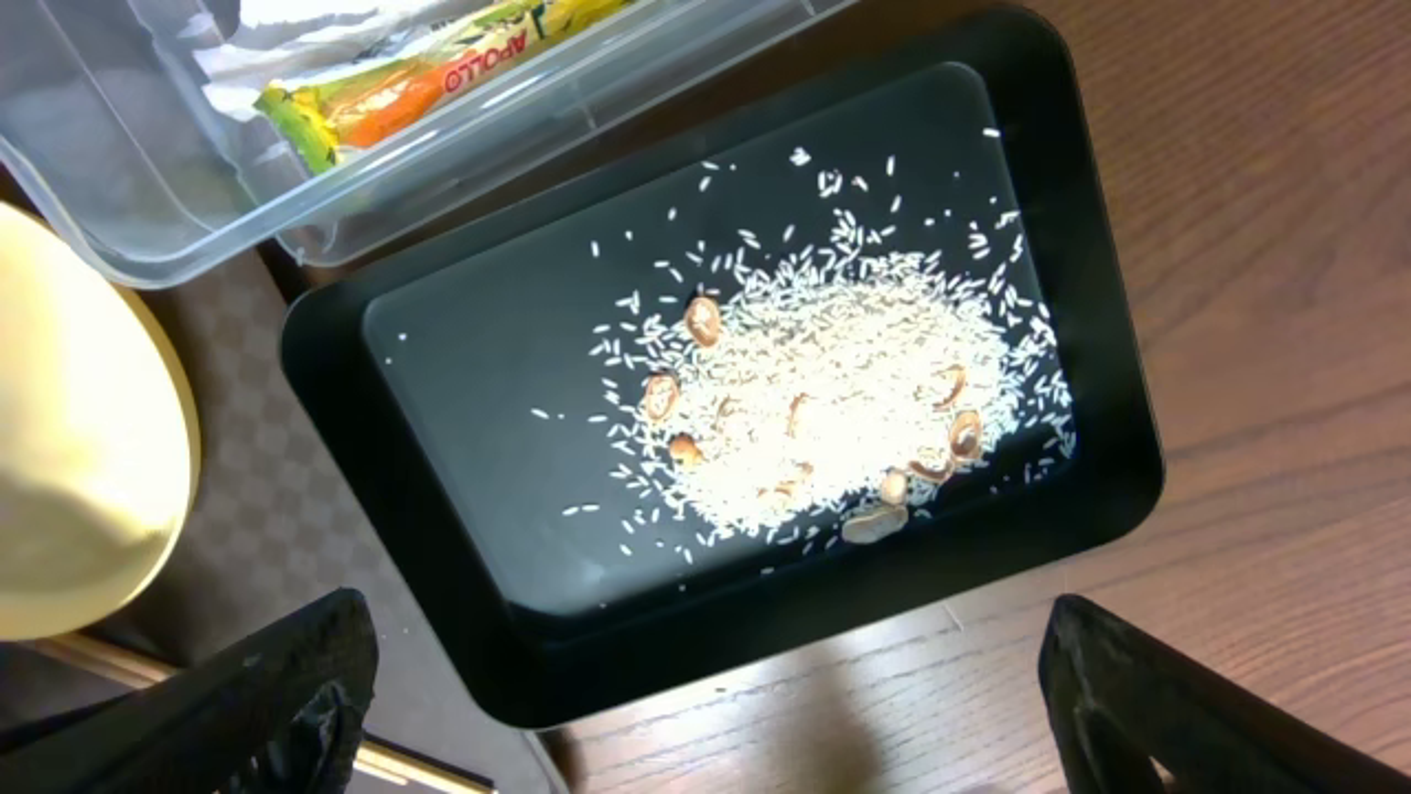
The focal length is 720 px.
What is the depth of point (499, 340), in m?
0.277
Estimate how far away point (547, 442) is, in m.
0.288
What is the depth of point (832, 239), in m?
0.264
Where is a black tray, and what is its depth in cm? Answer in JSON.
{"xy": [576, 629], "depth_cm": 31.5}
